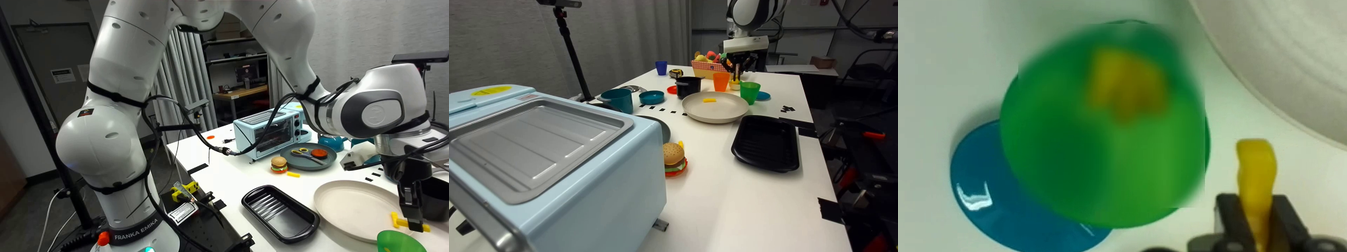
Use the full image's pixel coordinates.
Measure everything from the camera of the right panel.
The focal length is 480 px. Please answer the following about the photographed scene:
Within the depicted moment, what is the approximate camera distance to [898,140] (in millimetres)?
290

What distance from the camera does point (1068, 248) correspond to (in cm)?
29.4

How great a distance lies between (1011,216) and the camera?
294mm

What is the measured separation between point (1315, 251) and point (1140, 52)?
0.272ft

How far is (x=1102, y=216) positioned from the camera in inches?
7.43

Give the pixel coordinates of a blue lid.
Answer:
(1026, 203)

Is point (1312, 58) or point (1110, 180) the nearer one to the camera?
point (1110, 180)

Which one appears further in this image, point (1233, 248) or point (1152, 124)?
point (1152, 124)

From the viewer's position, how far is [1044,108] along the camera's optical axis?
6.86 inches

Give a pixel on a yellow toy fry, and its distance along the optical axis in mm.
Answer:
(1257,168), 148 mm

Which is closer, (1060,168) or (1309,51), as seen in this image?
(1060,168)

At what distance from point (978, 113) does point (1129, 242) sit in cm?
11.8

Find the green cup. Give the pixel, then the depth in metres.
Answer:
[1105,158], 0.176 metres

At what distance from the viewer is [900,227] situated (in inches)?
12.73

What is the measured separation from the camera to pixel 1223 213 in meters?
0.15

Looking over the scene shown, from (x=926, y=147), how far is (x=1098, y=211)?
146 millimetres

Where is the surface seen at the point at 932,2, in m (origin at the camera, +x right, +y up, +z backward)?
(-0.091, 0.059, -0.247)

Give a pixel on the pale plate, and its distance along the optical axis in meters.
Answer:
(1316, 117), 0.211 meters

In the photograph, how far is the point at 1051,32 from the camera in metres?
0.24

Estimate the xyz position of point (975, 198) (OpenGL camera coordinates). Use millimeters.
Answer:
(-86, -43, -291)

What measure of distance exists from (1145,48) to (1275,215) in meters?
0.07
